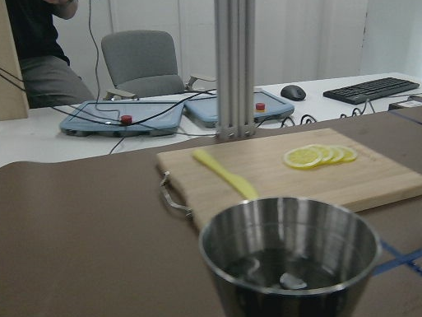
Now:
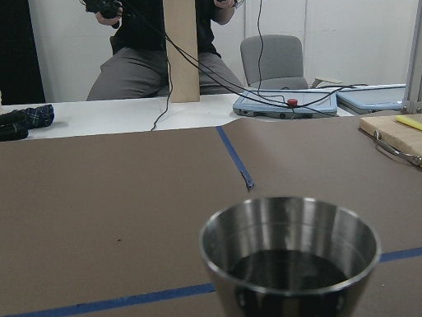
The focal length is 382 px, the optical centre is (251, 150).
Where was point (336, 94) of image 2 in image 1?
[183, 104]
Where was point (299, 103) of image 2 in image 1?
[134, 119]
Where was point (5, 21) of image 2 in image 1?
out of view
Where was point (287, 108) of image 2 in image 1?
[120, 126]
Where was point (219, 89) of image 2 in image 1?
[60, 99]
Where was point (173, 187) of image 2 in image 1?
out of view
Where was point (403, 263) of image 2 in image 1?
out of view
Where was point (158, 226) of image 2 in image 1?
out of view
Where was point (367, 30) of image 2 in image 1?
hidden
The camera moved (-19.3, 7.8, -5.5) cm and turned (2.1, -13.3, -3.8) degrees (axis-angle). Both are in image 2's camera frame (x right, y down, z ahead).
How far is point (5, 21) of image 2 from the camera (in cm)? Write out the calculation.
In image 1: out of view, so can't triangulate
Depth by eye ≈ 200.7 cm
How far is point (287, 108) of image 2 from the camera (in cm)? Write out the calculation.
In image 1: (120, 126)
Lens distortion: small
With the camera's turn undone = (120, 126) rotated by (-2.1, 13.3, 3.8) degrees = (215, 136)
Disparity in x = 215 - 287 = -72 px
Pixels from centre = 215 - 251 = -36 px
Depth = (focal length × move right - pixels from centre × move ahead) / disparity = (382 × (-19.3) - (-36) × (-5.5)) / (-72) = (-7372.6 - 198) / (-72) = -7570.6 / (-72) = 105.1 cm
